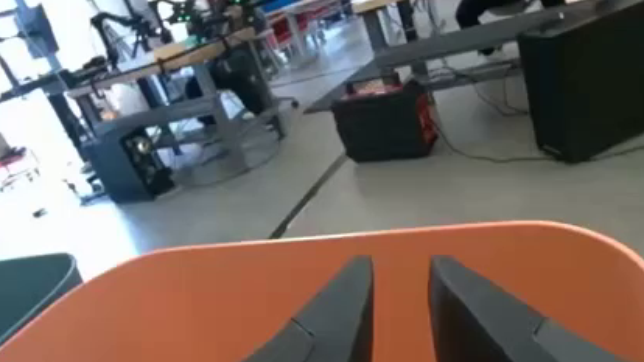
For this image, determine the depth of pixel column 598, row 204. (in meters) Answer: 1.80 m
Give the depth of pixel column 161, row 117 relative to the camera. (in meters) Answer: 3.43 m
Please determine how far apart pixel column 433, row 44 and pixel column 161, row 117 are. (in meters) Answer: 1.91 m
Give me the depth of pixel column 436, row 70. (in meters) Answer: 2.81 m
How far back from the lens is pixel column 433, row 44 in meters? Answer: 2.36 m
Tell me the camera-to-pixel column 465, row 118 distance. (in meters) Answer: 2.95 m
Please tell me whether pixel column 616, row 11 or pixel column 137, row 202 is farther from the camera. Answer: pixel column 137, row 202
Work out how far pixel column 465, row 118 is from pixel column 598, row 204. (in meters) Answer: 1.24 m
